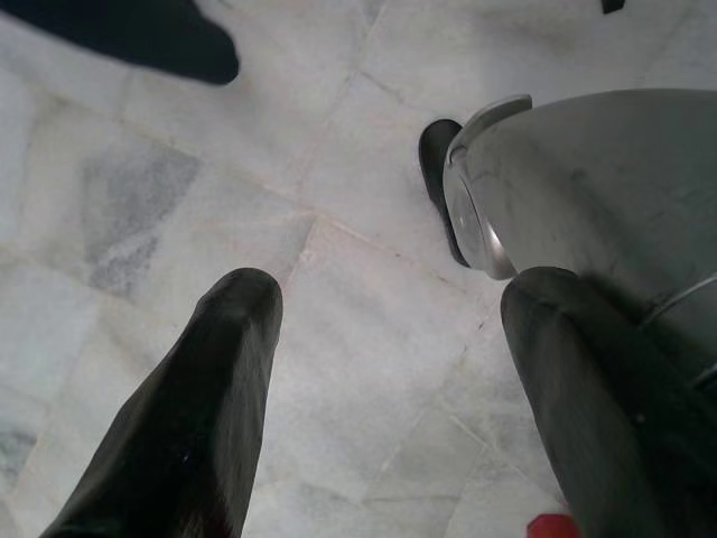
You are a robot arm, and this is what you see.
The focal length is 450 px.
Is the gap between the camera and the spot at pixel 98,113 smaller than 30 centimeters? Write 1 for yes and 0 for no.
0
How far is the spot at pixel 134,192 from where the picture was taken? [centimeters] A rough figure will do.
About 63 centimeters.
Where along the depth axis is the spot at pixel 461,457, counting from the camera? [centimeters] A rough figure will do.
About 65 centimeters.
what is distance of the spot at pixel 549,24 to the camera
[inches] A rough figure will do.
About 21 inches.
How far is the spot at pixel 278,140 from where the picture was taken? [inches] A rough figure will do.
About 23 inches.
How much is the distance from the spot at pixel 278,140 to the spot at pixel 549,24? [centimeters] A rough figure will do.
About 36 centimeters.
